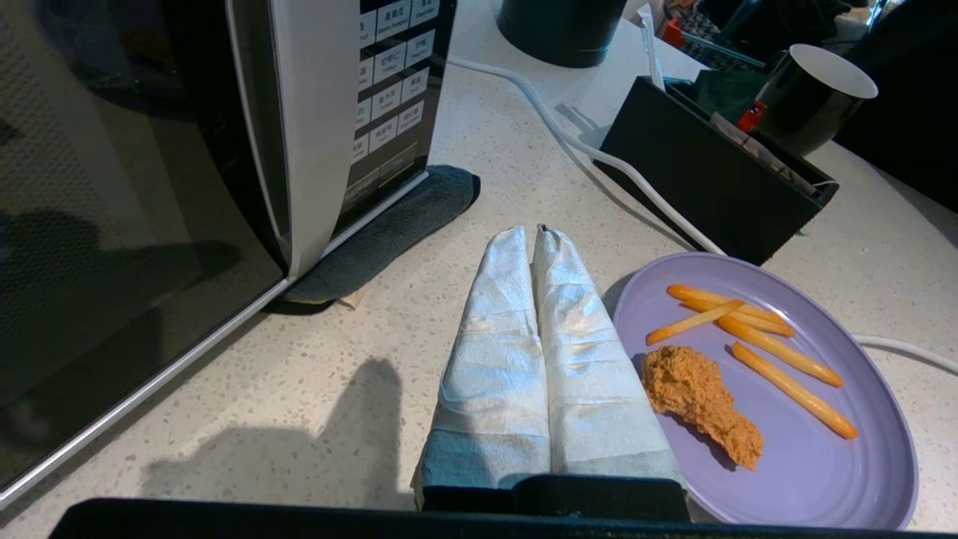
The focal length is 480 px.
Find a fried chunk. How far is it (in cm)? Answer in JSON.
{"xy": [700, 400], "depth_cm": 27.6}
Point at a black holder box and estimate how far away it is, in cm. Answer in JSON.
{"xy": [712, 173], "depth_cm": 37.4}
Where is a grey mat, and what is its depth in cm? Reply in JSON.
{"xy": [388, 224], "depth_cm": 31.4}
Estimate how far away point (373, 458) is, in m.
0.25
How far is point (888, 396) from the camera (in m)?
0.33
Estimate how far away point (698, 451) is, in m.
0.29
